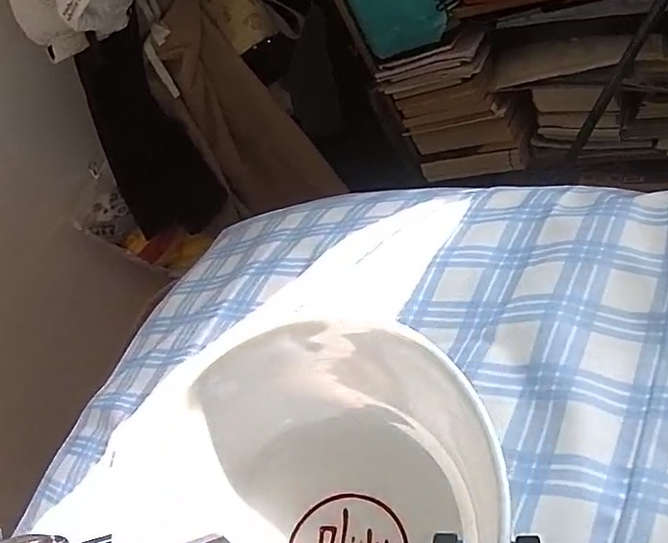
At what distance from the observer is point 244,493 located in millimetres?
175

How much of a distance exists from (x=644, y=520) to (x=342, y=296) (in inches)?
10.83

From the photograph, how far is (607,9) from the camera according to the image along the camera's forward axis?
2.690 ft

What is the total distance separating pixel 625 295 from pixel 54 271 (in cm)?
118.6

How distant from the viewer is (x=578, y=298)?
12.48 inches

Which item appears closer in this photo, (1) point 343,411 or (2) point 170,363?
(1) point 343,411

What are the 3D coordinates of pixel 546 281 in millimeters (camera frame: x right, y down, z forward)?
(126, 4, 340)

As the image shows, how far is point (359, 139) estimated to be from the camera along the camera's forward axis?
119.1cm

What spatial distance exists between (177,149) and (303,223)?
0.643m

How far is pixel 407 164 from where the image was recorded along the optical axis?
3.863ft

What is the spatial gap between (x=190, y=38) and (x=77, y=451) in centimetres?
77.7

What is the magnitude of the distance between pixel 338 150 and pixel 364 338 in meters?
1.069

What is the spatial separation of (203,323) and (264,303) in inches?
2.57

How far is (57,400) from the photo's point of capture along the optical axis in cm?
121.9

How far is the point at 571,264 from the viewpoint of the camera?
1.114 feet

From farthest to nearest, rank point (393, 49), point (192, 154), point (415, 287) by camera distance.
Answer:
point (192, 154), point (393, 49), point (415, 287)

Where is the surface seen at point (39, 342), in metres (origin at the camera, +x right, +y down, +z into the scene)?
(-0.652, 0.116, 1.187)

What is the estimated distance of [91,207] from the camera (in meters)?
1.193

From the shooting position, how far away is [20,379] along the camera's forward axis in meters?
1.155

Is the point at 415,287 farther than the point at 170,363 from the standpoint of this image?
No

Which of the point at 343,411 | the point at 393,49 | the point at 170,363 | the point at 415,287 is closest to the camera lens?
the point at 343,411

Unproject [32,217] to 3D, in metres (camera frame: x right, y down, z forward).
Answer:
(-0.655, -0.146, 1.166)

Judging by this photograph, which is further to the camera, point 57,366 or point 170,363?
point 57,366
